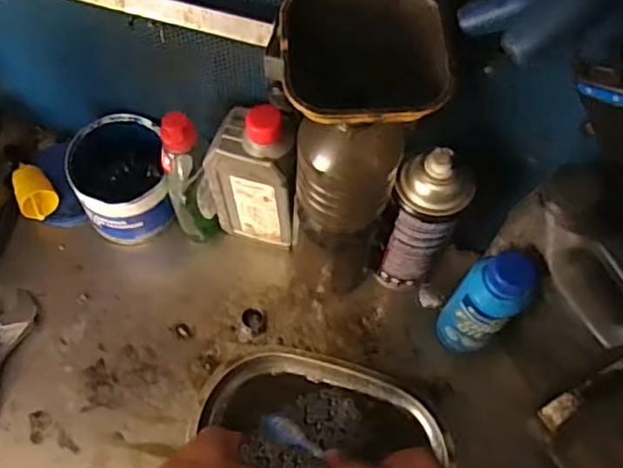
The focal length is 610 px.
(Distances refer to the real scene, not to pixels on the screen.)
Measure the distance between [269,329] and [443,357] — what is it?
0.167m

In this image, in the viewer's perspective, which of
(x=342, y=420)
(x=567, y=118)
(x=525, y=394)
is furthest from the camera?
(x=525, y=394)

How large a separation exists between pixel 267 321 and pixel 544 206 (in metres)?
0.275

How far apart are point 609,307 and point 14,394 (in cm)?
51.3

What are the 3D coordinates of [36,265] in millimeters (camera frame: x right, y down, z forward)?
(-294, 34, 635)

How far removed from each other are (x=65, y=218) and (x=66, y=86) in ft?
0.464

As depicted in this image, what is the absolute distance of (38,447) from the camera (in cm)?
54.1

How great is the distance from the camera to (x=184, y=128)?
52.1 cm

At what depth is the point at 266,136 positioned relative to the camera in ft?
1.605

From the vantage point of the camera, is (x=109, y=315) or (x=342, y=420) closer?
(x=342, y=420)

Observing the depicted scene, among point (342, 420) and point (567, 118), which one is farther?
point (342, 420)

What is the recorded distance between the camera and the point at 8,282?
2.047ft

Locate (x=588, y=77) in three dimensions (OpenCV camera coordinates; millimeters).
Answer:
(165, -94, 380)

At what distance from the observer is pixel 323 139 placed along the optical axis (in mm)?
419

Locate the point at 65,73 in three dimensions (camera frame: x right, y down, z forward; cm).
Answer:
(-25.0, -16.3, 60.1)

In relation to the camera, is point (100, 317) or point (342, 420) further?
point (100, 317)

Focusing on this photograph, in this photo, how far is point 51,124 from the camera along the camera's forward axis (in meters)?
0.698

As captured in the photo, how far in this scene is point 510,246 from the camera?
514mm

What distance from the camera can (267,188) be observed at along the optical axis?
537 millimetres

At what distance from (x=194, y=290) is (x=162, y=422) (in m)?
0.132

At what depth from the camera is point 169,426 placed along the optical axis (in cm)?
54.8

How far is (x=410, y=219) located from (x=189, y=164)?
0.234 metres

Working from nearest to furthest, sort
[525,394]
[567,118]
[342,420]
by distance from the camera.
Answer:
[567,118]
[342,420]
[525,394]
